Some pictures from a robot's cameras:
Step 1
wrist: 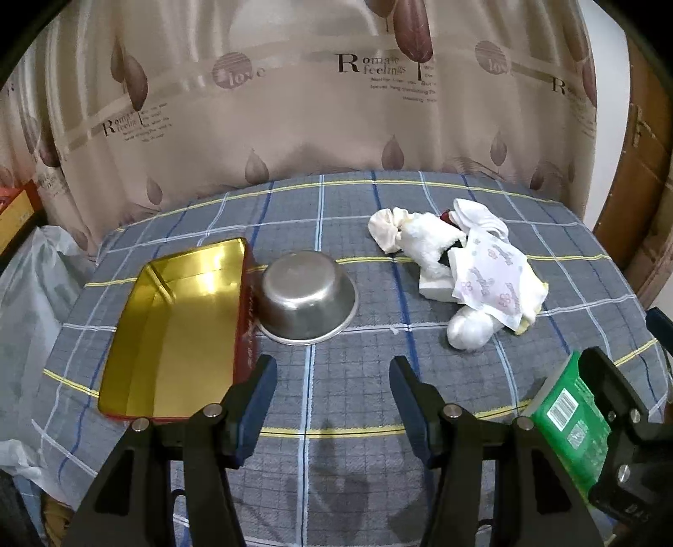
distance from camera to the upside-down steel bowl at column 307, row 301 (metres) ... 0.259
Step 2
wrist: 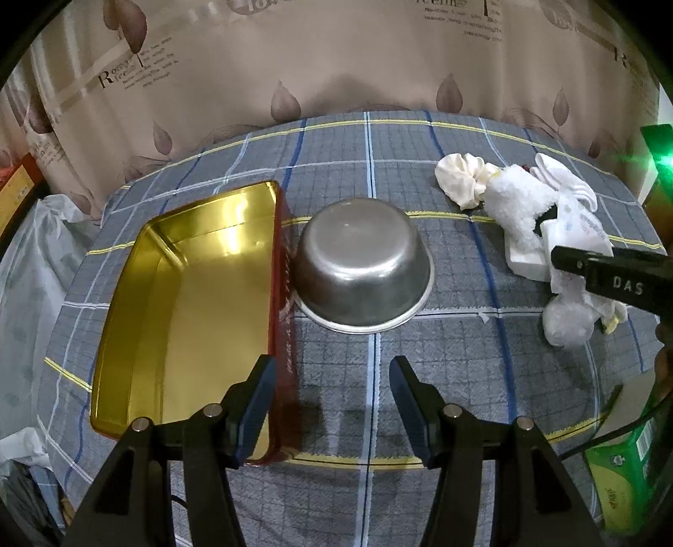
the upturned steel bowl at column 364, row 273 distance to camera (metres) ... 0.173
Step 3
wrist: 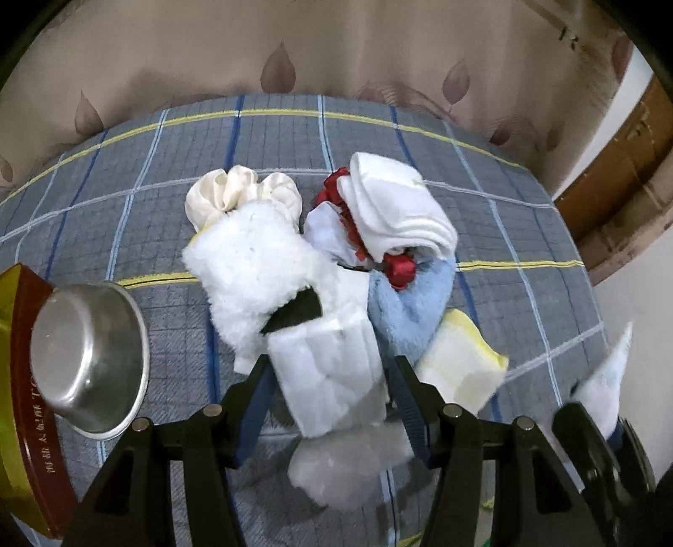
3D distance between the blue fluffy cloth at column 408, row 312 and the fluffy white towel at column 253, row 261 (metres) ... 0.090
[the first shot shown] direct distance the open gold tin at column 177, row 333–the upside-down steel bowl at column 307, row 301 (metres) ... 0.181
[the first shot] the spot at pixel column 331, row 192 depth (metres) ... 0.475
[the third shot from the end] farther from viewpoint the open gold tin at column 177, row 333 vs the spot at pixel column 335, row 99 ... spot at pixel column 335, row 99
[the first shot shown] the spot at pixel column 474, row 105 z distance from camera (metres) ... 0.375
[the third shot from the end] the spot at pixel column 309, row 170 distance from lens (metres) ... 0.496
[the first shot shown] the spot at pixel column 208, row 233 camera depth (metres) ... 0.429
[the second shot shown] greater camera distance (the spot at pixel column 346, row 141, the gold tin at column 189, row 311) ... spot at pixel column 346, row 141
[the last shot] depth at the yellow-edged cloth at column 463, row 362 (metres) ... 0.139
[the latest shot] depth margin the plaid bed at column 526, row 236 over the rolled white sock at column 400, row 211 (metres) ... 0.136
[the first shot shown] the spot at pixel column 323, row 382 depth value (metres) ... 0.236
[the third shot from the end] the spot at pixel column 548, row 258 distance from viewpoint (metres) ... 0.326
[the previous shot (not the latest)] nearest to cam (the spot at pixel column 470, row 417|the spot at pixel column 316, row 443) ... spot at pixel column 470, row 417
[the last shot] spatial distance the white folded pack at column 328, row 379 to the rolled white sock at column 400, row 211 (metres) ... 0.095
